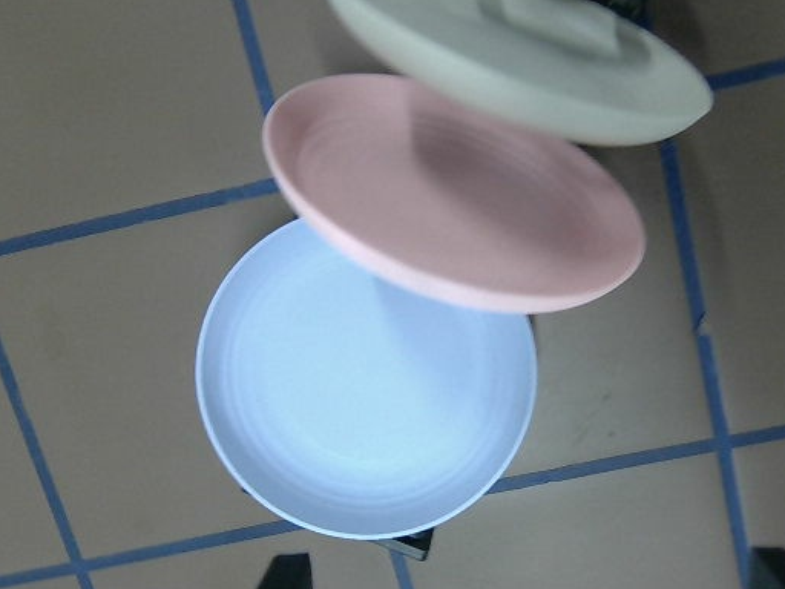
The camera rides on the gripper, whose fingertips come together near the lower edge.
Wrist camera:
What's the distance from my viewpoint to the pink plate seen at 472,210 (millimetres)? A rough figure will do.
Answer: 373 millimeters.
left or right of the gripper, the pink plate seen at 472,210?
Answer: Left.
